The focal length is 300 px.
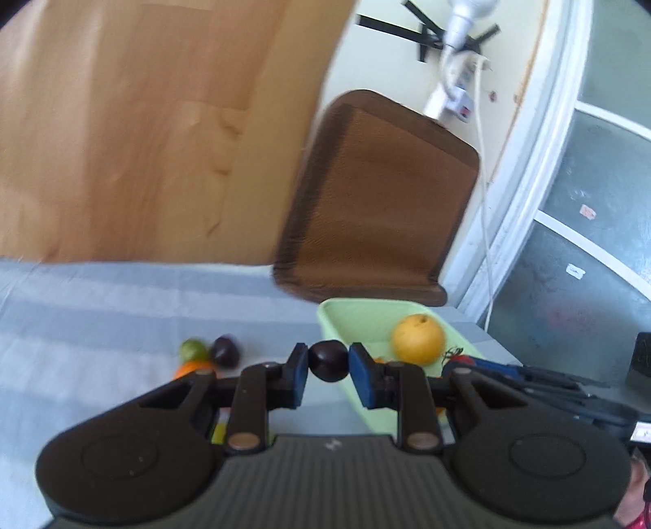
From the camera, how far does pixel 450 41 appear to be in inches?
11.38

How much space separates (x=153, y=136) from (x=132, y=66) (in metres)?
0.10

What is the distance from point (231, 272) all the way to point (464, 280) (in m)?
0.52

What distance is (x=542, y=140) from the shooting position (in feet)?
1.63

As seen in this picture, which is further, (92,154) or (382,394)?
(92,154)

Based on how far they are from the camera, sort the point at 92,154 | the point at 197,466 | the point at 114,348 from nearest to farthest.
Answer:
the point at 197,466 → the point at 114,348 → the point at 92,154

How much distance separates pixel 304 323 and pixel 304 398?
0.12 metres

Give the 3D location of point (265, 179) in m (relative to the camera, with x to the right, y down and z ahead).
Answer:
(-0.090, -0.132, 0.382)

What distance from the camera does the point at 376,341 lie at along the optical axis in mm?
365

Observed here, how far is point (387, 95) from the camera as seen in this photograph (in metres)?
0.39

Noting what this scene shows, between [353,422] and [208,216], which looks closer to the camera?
[353,422]

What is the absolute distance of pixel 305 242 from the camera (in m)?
0.45

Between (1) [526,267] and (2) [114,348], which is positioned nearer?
(2) [114,348]

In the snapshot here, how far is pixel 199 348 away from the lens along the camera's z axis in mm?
230

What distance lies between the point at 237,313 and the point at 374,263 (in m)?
0.28

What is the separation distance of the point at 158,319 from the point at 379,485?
0.29m

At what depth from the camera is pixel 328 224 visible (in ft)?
1.48

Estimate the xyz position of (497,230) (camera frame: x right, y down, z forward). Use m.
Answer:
(0.374, -0.111, 0.610)

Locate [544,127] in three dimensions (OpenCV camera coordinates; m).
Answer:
(0.471, -0.337, 0.487)

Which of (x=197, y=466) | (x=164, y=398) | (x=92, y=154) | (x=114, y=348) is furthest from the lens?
(x=92, y=154)

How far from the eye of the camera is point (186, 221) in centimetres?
36.4

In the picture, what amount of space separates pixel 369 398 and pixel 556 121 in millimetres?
695

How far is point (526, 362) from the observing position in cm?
52.6
